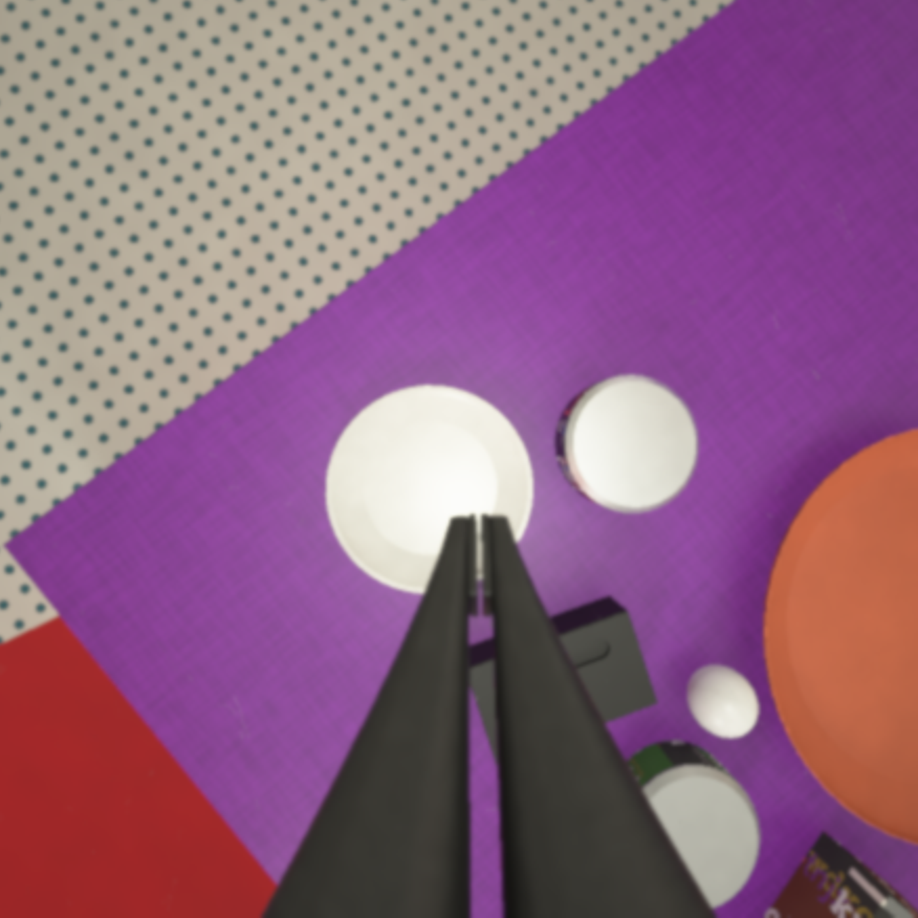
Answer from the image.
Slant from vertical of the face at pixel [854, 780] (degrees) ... 66
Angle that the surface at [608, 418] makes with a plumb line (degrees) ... 90
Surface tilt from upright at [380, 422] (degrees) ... 70
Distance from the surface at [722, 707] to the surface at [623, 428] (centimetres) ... 17.7
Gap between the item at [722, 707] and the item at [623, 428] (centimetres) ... 11.1
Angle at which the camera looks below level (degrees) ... 85
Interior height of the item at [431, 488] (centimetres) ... 0.8
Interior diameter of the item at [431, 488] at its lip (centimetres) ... 12.6
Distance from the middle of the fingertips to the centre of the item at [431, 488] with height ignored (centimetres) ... 1.4
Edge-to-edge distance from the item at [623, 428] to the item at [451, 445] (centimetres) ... 2.0
